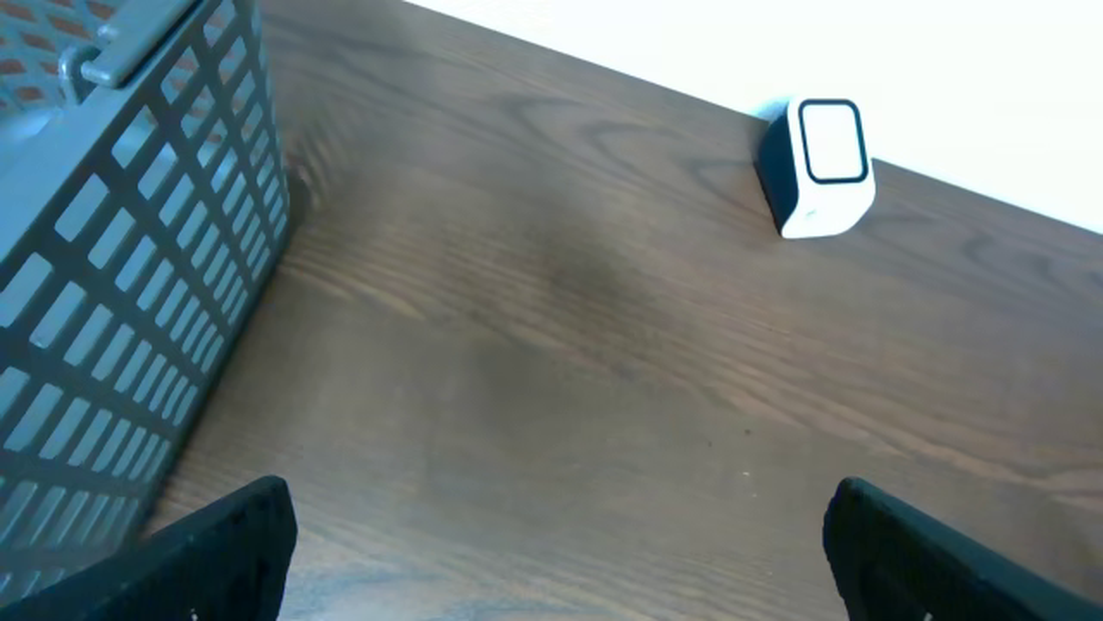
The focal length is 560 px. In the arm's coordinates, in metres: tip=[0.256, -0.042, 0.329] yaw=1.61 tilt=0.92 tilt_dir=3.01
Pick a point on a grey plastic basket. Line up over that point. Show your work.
Grey plastic basket: at (143, 181)
Going straight down, the gripper lands at: (449, 557)
Gap right in the picture: about -0.151 m
Gap up in the picture: about 0.140 m
Picture right, in the arm's axes = (cos(yaw), sin(yaw)) = (cos(1.61), sin(1.61)) = (-0.039, 0.999)
Picture up, in the arm's axes = (-sin(yaw), cos(yaw)) = (-0.999, -0.039)
Move = gap right * picture right + gap up * picture up = -0.151 * (-0.039, 0.999) + 0.140 * (-0.999, -0.039) = (-0.134, -0.156) m
Target = tip + move = (0.256, -0.042) + (-0.134, -0.156) = (0.122, -0.198) m
Length of the move = sqrt((-0.134)^2 + (-0.156)^2) = 0.206 m
Already lined up (within 0.02 m)? 0.206 >= 0.02, so no
